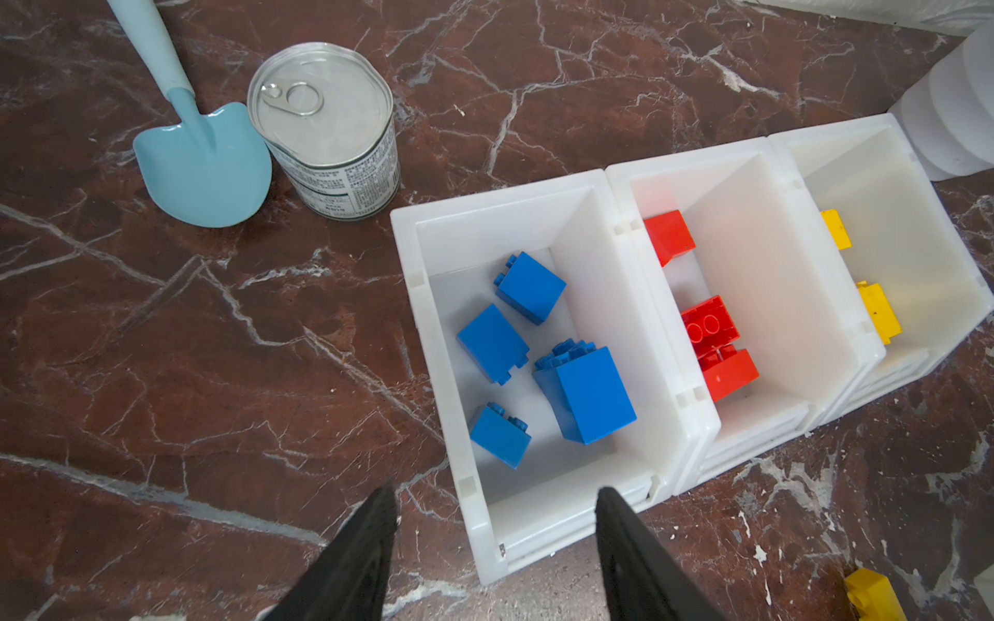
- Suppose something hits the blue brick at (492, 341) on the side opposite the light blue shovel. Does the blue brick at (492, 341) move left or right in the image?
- left
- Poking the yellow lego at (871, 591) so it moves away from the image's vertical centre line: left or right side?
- left
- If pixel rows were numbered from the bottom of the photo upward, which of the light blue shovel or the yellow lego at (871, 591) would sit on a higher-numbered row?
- the light blue shovel
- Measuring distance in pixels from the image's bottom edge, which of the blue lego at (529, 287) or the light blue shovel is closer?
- the blue lego
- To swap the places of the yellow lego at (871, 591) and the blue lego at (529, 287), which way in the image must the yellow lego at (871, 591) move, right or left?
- left
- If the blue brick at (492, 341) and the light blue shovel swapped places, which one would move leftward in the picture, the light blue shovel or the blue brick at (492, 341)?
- the blue brick
